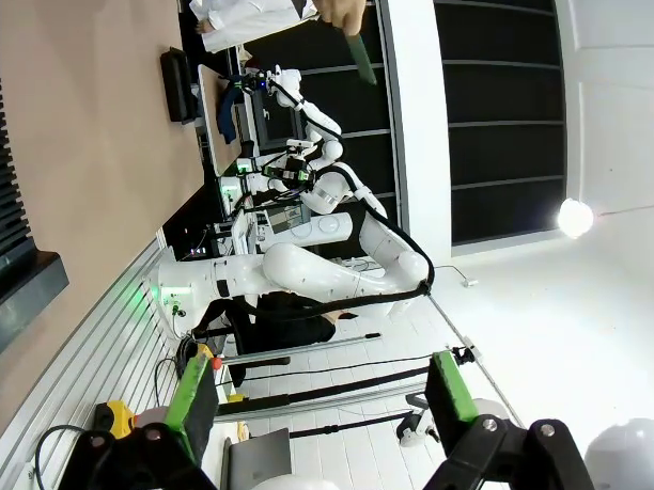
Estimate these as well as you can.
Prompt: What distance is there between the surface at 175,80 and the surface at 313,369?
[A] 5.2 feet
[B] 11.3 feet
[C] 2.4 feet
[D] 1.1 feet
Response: [B]

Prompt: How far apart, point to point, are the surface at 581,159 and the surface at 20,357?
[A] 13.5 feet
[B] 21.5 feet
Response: [B]

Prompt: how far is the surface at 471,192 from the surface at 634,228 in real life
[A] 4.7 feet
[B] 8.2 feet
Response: [B]

